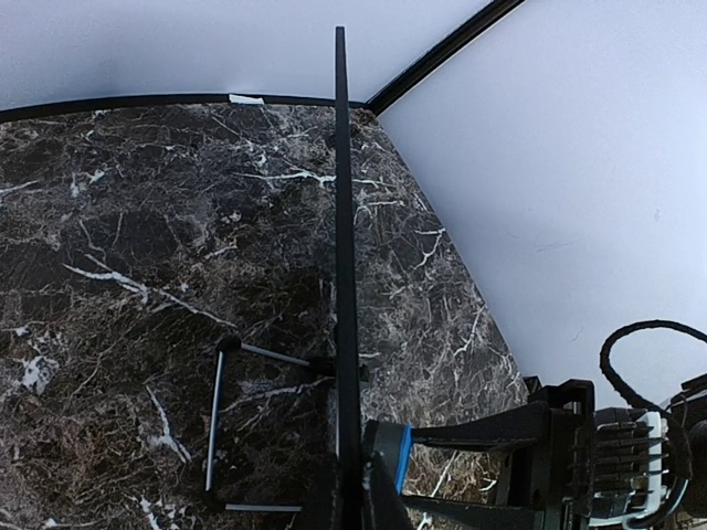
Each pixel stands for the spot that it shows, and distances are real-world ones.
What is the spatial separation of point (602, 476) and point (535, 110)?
0.722 meters

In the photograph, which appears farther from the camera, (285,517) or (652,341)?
(652,341)

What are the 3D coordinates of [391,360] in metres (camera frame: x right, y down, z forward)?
(0.062, 0.121, 0.476)

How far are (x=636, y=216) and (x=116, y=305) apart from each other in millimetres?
809

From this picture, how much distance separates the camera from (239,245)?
393 millimetres

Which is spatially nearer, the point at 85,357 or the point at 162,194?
the point at 85,357

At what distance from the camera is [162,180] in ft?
1.172

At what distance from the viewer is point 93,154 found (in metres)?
0.309

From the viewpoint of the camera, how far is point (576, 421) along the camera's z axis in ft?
0.503

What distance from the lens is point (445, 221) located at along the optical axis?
0.815 meters

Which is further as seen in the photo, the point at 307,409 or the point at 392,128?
the point at 392,128

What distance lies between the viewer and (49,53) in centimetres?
24.7

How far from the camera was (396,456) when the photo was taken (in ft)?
0.484

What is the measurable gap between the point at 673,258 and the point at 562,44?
46.0 cm

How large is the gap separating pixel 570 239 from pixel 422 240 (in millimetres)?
312

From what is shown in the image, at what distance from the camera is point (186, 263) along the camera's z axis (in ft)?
1.118

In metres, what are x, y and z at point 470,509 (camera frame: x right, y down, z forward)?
(0.058, 0.112, 0.143)

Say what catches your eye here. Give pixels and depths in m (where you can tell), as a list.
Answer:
- eraser (393, 458): 0.147 m
- thin wire stand (215, 414)
- whiteboard (343, 222)
